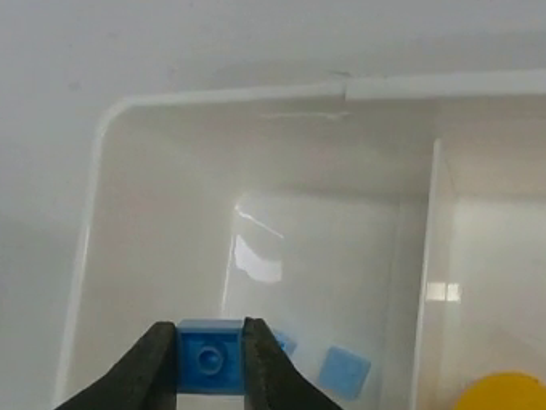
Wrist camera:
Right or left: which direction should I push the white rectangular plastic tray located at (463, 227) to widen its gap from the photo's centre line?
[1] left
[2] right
[2] right
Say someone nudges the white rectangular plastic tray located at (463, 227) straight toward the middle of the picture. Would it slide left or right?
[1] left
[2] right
[1] left
